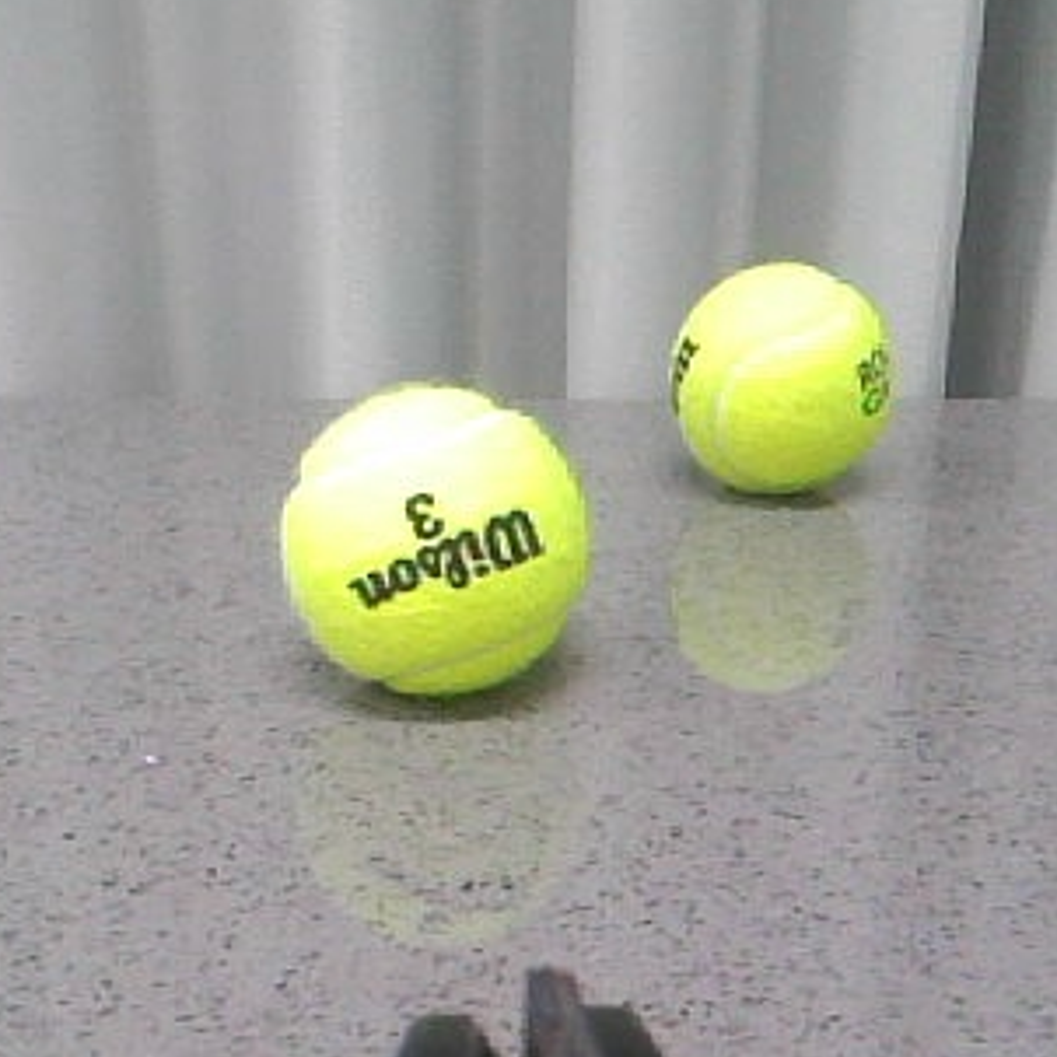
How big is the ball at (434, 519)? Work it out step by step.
True span ≈ 6.5 cm
Opposite edges: (434, 386), (434, 694)
Span in the image = 694 − 386 = 308 px
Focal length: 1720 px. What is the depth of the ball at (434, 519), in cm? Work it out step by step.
Depth = focal length × true span ÷ span in the image = 1720 × 6.5 ÷ 308 = 36.3 cm
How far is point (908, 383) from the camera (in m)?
0.634
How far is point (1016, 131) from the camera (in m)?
0.616
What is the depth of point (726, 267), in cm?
63.1
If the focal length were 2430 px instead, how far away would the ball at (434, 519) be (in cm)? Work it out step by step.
Depth = focal length × true span ÷ span in the image = 2430 × 6.5 ÷ 308 = 51.3 cm
